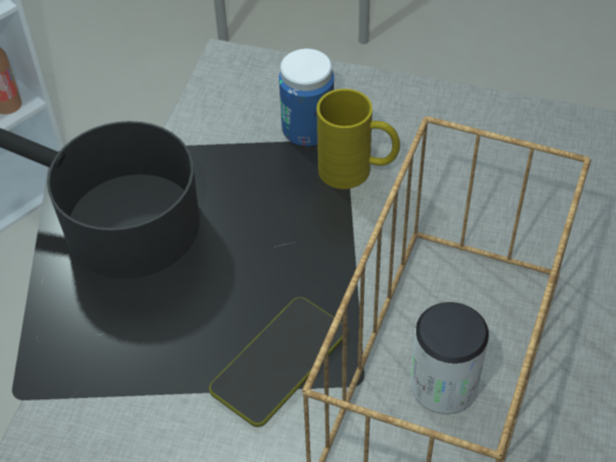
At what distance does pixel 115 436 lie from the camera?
1.12 metres

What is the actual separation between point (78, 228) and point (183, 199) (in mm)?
122

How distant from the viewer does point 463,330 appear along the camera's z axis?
1062mm

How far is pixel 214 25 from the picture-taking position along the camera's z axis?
290.5 centimetres

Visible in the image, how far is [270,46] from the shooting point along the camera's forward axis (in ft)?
9.34

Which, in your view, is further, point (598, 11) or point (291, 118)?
point (598, 11)

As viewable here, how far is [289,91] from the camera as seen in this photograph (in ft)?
4.28

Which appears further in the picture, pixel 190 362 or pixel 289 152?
pixel 289 152

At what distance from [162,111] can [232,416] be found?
1.68 m

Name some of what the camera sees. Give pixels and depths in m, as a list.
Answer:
- mug (350,142): 1.263 m
- jar (303,93): 1.299 m

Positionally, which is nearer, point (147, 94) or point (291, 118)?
point (291, 118)

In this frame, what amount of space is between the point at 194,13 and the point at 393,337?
6.365 feet

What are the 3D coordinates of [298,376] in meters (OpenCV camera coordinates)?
(-0.010, 0.158, 1.150)

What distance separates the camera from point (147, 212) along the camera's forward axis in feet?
4.29

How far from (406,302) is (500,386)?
0.15 m

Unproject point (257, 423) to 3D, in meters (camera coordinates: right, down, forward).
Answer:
(-0.053, 0.203, 1.115)

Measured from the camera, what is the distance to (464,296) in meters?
1.22

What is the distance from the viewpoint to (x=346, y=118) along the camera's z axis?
1319mm
